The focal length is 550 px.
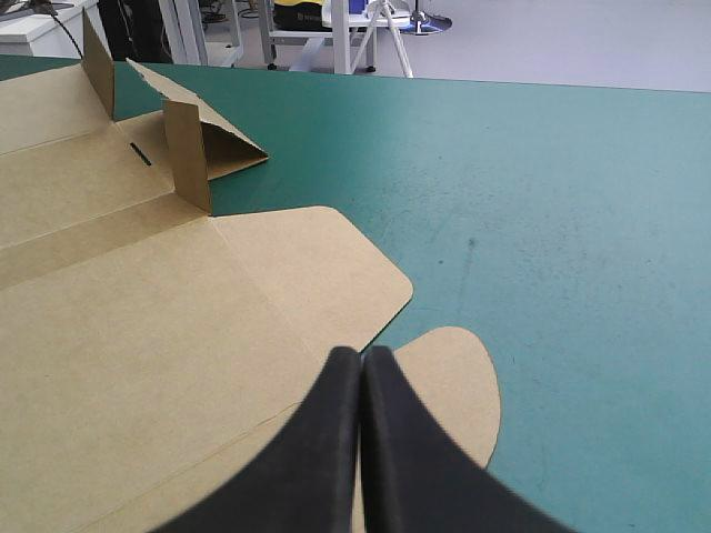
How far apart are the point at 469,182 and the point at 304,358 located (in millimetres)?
258

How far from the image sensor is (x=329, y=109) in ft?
2.184

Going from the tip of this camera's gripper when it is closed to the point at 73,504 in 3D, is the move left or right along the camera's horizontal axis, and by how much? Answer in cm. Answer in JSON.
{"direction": "left", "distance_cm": 14.2}

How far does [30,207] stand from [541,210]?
1.499 ft

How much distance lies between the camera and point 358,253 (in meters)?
0.438

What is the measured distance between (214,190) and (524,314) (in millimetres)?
303

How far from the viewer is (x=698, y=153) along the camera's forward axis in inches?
21.85

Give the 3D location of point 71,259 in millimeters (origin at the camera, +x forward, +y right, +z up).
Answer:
(437, -223, -14)

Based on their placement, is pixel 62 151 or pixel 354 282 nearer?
pixel 354 282

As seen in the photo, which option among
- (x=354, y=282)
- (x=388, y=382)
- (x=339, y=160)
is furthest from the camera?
(x=339, y=160)

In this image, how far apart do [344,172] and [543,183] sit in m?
0.190

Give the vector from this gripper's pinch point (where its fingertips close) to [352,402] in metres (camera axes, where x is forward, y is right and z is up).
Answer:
(-0.029, -0.002, 0.005)

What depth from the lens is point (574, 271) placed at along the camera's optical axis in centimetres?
41.7

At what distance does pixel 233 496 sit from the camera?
66 mm

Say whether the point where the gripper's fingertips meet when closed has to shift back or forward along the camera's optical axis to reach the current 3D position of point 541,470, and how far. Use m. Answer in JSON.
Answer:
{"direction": "forward", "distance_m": 0.169}

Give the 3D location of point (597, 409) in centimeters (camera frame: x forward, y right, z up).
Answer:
(32.0, 14.0, -9.7)

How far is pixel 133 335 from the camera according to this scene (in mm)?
370

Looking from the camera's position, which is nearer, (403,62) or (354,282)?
(354,282)

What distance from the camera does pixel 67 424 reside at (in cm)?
31.5

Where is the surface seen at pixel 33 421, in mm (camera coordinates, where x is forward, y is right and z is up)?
(316, -183, -103)

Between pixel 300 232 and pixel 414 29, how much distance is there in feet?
9.293

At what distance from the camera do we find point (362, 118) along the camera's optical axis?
25.34 inches

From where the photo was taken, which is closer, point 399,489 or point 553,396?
point 399,489

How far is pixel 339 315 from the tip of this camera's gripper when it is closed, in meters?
0.262

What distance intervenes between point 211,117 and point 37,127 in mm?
213

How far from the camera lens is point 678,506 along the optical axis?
27.4 centimetres

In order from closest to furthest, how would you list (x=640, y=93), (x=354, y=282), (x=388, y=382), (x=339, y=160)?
1. (x=388, y=382)
2. (x=354, y=282)
3. (x=339, y=160)
4. (x=640, y=93)
